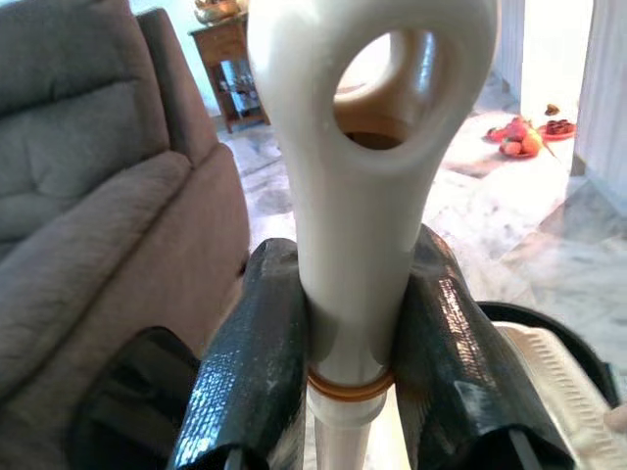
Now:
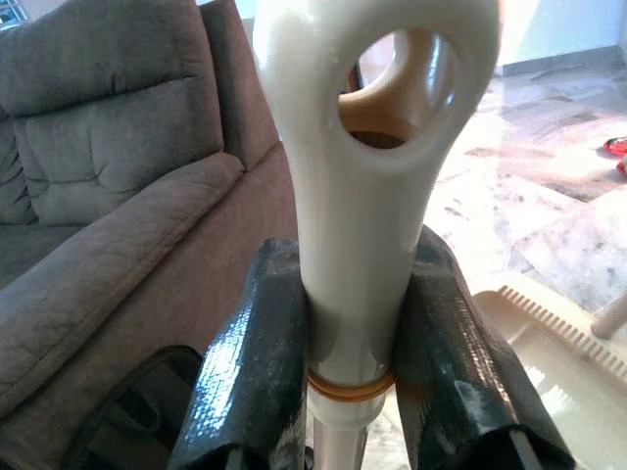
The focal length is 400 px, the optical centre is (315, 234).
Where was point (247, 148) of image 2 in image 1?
[191, 146]
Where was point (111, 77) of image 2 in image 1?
[50, 83]
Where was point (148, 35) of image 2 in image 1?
[91, 41]
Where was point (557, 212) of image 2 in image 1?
[461, 189]
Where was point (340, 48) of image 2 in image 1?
moved
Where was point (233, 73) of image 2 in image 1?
[173, 78]
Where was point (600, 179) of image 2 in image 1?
[487, 160]
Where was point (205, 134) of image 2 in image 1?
[153, 134]
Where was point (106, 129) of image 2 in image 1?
[47, 135]
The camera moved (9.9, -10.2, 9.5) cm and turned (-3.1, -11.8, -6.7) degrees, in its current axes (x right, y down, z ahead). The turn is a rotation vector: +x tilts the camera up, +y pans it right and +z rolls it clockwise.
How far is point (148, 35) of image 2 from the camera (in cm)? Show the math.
Match in image 1: (91, 41)
Lens distortion: small
Without the rotation = (91, 41) rotated by (3.1, 11.8, 6.7) degrees = (208, 12)
Parallax in x = 208 - 148 = 60 px
Pixels from centre = 208 - 315 = -107 px
Depth = (focal length × move right - pixels from centre × move ahead) / parallax = (400 × 9.9 - (-107) × 9.5) / 60 = (3960 - (-1016.5)) / 60 = 4976.5 / 60 = 82.9 cm
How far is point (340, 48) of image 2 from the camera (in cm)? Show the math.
Match in image 1: it moved, so can't triangulate
Estimated depth ≈ 6.5 cm
